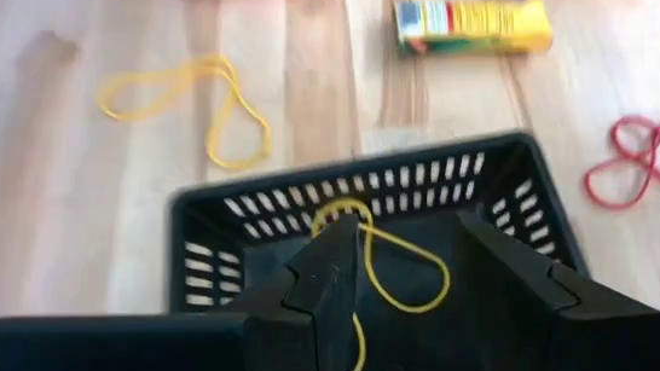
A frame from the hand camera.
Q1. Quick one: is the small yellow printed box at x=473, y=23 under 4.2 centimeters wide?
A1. yes

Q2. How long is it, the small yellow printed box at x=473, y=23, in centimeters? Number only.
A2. 9

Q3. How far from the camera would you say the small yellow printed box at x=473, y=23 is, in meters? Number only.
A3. 0.24

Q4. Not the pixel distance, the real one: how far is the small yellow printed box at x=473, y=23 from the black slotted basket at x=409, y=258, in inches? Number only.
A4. 6

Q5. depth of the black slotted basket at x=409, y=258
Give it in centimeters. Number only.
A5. 20

